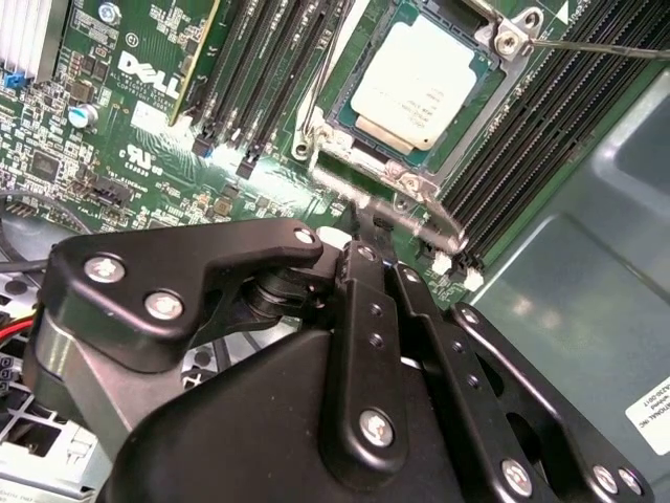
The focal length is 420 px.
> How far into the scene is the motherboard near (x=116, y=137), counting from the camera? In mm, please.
around 188 millimeters
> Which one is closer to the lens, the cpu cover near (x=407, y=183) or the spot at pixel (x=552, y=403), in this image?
the spot at pixel (x=552, y=403)
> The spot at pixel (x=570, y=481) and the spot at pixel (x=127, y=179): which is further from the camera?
the spot at pixel (x=127, y=179)
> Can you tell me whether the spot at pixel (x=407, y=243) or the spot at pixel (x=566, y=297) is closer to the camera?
the spot at pixel (x=566, y=297)
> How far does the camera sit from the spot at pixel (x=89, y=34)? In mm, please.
around 167 millimeters
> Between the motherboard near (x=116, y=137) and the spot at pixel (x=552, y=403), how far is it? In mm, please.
around 197 millimeters
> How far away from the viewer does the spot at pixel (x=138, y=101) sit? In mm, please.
around 180 millimeters
